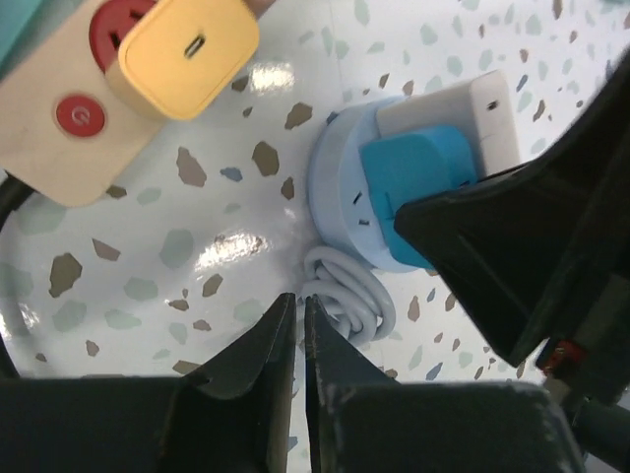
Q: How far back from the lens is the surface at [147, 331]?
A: 0.194 meters
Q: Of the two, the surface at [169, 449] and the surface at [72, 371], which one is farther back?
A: the surface at [72, 371]
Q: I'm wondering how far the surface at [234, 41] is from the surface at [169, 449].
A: 0.119 meters
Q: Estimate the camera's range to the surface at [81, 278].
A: 0.175 meters
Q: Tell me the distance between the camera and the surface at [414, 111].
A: 0.176 meters
